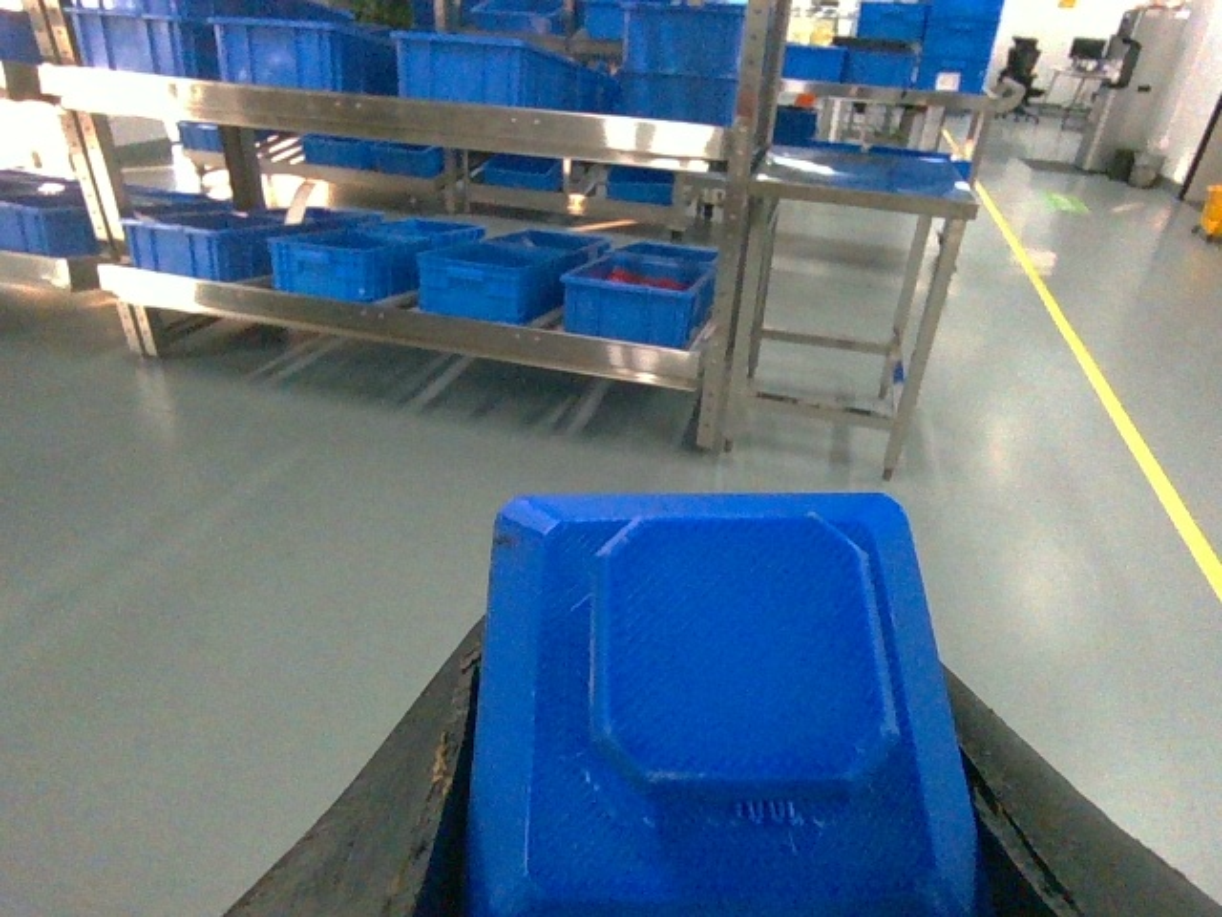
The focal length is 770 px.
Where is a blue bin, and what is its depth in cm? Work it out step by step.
Position in the image: (715, 726)
Opposite edges: (478, 704), (948, 704)
Apparent size = 948 - 478 = 470 px
Physical size ≈ 4.3 cm
Distance from the camera = focal length · physical size / apparent size = 770 · 4.3 / 470 = 7.0 cm
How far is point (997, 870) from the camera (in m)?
0.06
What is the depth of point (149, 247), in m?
2.29
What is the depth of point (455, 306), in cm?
215.7
